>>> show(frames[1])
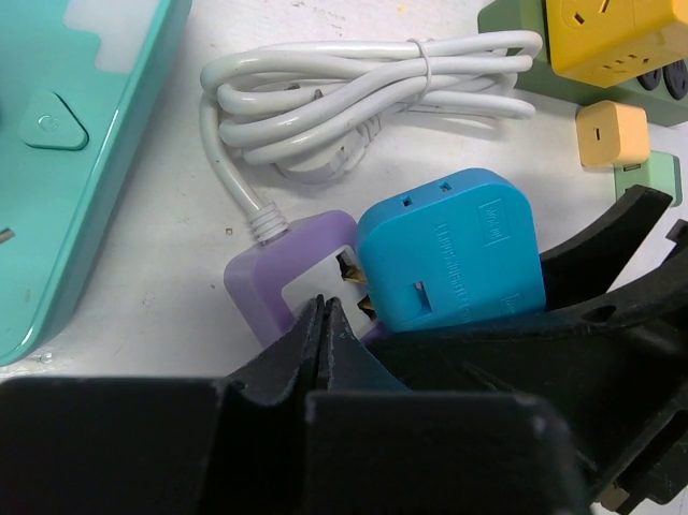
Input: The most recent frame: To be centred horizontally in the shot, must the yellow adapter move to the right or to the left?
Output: left
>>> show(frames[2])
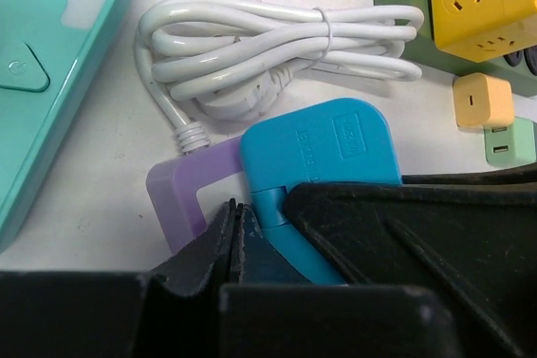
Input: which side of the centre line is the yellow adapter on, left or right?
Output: right
